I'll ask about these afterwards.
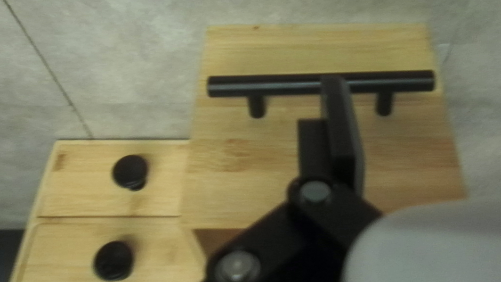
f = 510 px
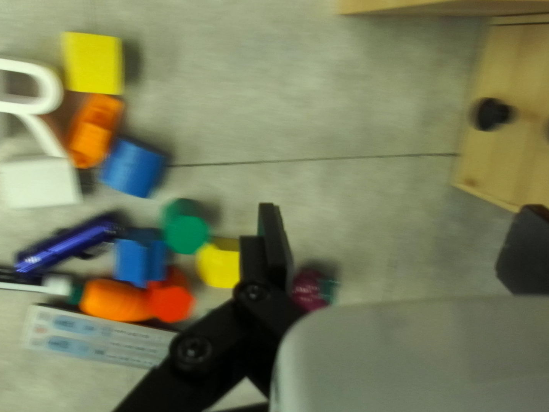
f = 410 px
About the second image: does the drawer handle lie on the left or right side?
right

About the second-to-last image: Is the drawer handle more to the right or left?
left

